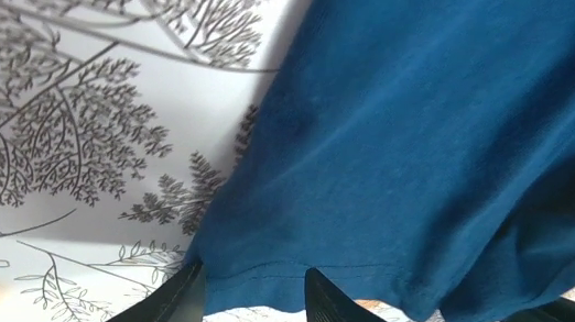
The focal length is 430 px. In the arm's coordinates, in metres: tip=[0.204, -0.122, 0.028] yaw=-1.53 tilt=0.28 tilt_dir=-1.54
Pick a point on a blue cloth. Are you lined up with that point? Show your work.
Blue cloth: at (429, 163)
Going straight down, the gripper lands at: (244, 255)
Error right in the picture ≈ 0.063 m
Error up in the picture ≈ 0.029 m
Picture right, in the arm's axes = (cos(yaw), sin(yaw)) = (cos(-1.53), sin(-1.53)) = (0.041, -0.999)
Picture up, in the arm's axes = (-sin(yaw), cos(yaw)) = (0.999, 0.041)
Move = error right * picture right + error up * picture up = 0.063 * (0.041, -0.999) + 0.029 * (0.999, 0.041) = (0.032, -0.062) m
New position = tip + move = (0.204, -0.122) + (0.032, -0.062) = (0.236, -0.184) m
Length of the move = sqrt(0.032^2 + (-0.062)^2) = 0.070 m
Lined up (within 0.02 m)? 0.070 >= 0.02, so no
